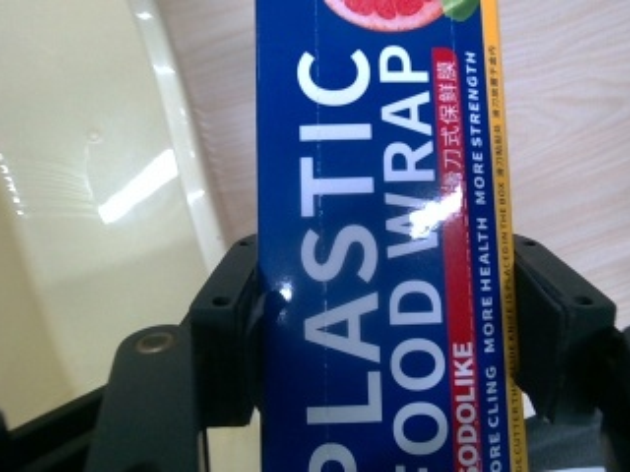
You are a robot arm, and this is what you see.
(1) Estimate the distance between the camera and pixel (327, 408).
[A] 5.8 centimeters
[B] 11.5 centimeters
[C] 8.2 centimeters
[D] 16.2 centimeters
Solution: [C]
(2) What is the depth value of pixel (538, 158)?
[A] 18.2 centimeters
[B] 9.6 centimeters
[C] 34.6 centimeters
Solution: [C]
(3) Depth reading at pixel (148, 59)?
[A] 54.7 centimeters
[B] 17.3 centimeters
[C] 30.8 centimeters
Solution: [C]
(4) Is pixel (312, 201) at less than 4 centimeters from the camera?
[A] Yes
[B] No
Solution: [B]
(5) Checking: how far is pixel (453, 449) from my camera right now?
[A] 8.0 centimeters
[B] 4.2 centimeters
Solution: [A]
(6) Is distance camera to pixel (428, 71) smaller than 20 centimeters?
[A] No
[B] Yes
Solution: [B]
(7) How far does pixel (369, 341) lie from the point of view of this shot?
[A] 8.3 centimeters
[B] 17.6 centimeters
Solution: [A]
